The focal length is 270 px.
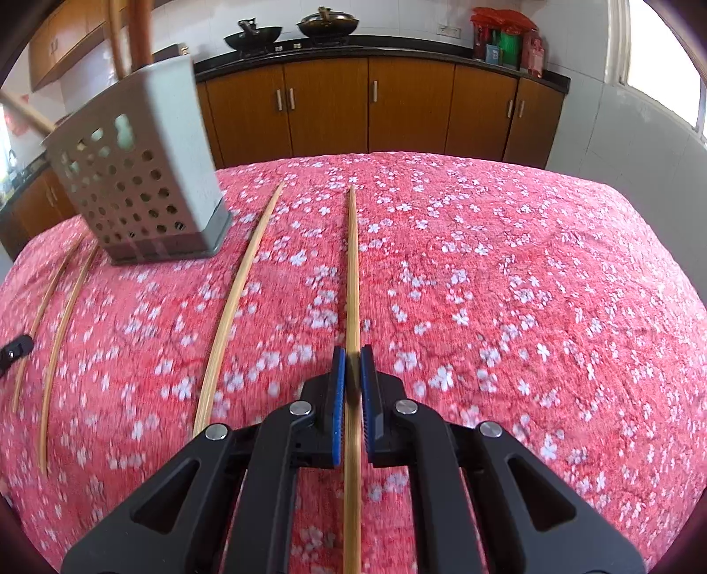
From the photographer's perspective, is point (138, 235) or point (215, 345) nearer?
point (215, 345)

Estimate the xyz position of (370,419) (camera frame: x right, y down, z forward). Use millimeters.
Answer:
(5, 39, 74)

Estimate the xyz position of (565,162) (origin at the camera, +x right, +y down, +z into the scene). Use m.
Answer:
(1.233, -0.722, 1.100)

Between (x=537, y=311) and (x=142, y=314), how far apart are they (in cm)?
25.6

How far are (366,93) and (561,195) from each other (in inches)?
42.71

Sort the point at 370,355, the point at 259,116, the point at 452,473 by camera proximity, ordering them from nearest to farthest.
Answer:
the point at 452,473
the point at 370,355
the point at 259,116

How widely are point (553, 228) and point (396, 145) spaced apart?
3.976ft

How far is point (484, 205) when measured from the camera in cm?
21.9

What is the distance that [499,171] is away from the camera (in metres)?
0.274

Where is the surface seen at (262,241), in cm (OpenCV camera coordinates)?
(-6.5, -3.3, 18.6)

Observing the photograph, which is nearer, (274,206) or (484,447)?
(484,447)

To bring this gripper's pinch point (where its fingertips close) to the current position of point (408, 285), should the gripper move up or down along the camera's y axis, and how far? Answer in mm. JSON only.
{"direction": "up", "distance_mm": 37}

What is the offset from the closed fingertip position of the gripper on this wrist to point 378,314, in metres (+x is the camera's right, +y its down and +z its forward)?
(0.012, -0.022, 0.015)

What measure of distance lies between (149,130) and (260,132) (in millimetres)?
1237

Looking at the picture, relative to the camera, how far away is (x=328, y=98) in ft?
3.310

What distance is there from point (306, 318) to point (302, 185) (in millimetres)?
147

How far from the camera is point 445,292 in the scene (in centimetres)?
15.4

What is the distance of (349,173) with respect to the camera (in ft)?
0.821

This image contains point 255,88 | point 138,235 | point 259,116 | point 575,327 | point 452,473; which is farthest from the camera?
point 259,116

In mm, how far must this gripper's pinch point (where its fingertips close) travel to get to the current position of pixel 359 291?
43

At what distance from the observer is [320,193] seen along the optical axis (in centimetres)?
22.6

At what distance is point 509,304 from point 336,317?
4.11 inches

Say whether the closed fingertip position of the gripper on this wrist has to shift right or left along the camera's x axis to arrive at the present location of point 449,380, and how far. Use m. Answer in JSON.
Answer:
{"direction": "right", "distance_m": 0.044}

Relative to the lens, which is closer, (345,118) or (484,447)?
(484,447)

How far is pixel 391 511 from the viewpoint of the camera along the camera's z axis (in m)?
0.081

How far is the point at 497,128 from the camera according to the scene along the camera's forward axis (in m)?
1.124

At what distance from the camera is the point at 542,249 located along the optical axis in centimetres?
18.2
